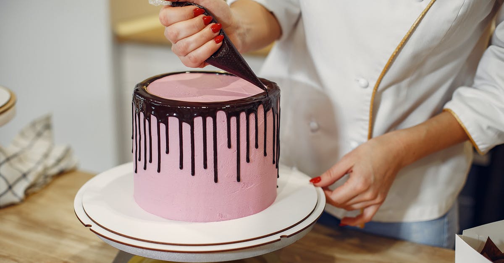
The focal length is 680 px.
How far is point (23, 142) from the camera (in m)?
1.154
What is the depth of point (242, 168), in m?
0.797
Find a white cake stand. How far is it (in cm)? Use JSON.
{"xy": [196, 237], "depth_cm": 75.3}
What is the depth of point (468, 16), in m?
0.884
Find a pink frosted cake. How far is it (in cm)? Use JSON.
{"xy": [205, 145], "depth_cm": 77.2}
